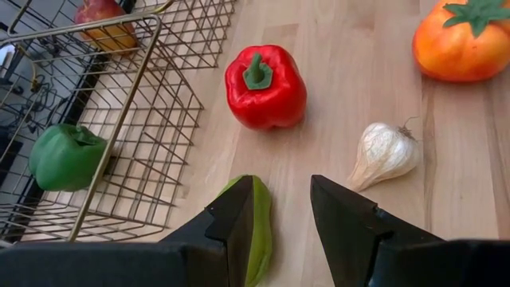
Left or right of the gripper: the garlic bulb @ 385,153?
That's right.
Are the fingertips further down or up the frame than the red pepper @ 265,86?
In the frame, the fingertips appear further down.
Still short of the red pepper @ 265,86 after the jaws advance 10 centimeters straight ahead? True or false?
True
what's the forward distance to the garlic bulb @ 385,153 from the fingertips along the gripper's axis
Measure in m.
0.092 meters.
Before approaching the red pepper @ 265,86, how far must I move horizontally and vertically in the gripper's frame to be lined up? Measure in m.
Move 0.003 meters to the left and 0.026 meters up.
